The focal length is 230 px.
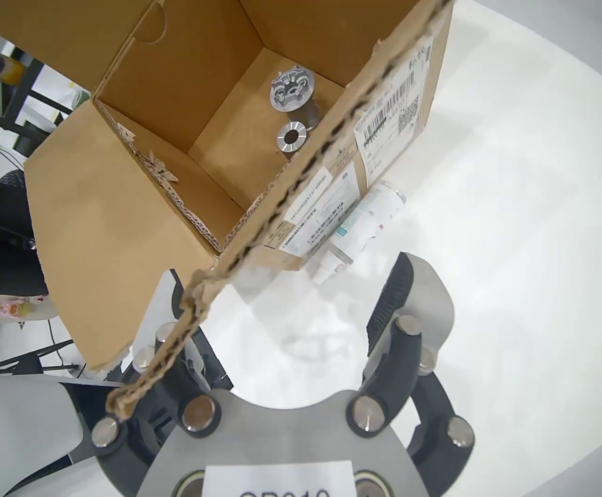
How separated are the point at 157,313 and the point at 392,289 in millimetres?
95

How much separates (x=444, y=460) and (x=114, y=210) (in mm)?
254

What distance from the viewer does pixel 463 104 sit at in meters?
0.252

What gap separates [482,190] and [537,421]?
0.241 m

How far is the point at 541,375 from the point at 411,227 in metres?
0.193

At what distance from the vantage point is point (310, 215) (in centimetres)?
21.2

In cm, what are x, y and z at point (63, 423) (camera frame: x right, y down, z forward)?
(-43.0, 31.4, 37.5)

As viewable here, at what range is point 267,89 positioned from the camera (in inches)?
13.63

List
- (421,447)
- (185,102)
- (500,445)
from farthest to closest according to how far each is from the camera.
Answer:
(185,102), (500,445), (421,447)

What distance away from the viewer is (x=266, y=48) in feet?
1.153

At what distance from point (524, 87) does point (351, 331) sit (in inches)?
13.74

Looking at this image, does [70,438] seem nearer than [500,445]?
No

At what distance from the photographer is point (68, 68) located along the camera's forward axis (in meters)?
0.227

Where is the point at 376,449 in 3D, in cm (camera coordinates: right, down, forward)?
(1.9, 4.9, 5.4)

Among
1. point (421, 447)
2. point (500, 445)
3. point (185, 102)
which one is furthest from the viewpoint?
point (185, 102)

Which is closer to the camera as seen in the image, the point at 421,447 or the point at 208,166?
the point at 421,447

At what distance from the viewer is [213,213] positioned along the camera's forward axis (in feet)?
0.763

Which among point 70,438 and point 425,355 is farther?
point 70,438

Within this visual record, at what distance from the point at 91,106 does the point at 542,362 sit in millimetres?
557

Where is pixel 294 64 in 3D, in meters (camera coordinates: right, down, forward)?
(-0.006, -0.288, 0.335)

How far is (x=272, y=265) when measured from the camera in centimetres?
23.6

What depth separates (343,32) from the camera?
0.710 feet

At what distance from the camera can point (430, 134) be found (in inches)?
10.37
